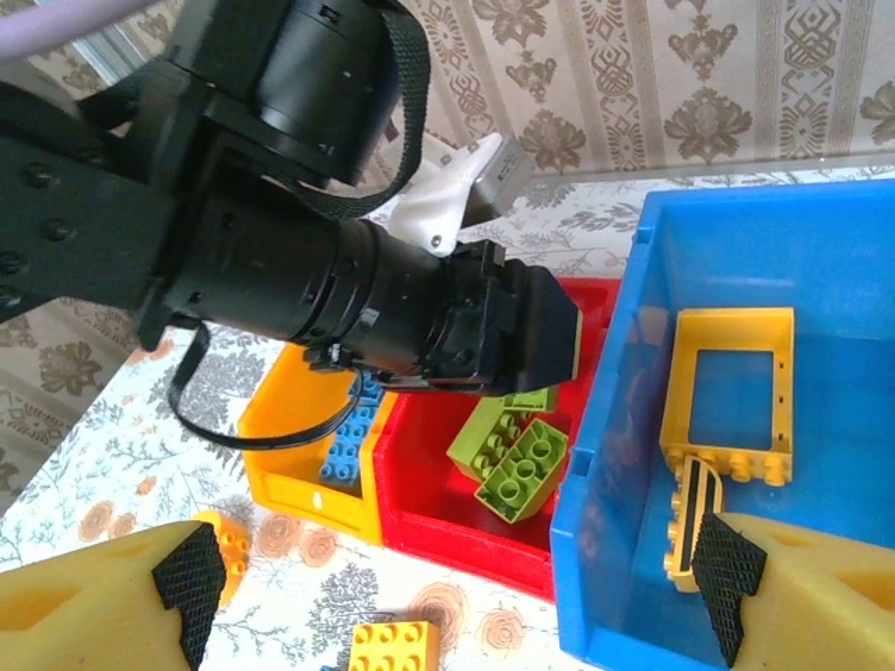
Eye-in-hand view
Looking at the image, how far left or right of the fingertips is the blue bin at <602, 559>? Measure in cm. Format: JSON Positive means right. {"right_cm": 6.7}
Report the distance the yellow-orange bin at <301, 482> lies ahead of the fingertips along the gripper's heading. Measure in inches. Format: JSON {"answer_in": 8.9}
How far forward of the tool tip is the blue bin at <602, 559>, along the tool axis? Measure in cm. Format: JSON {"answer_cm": 10.8}
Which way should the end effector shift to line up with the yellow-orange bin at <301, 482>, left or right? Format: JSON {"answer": "left"}
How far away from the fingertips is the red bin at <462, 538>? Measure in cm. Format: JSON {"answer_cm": 22.5}
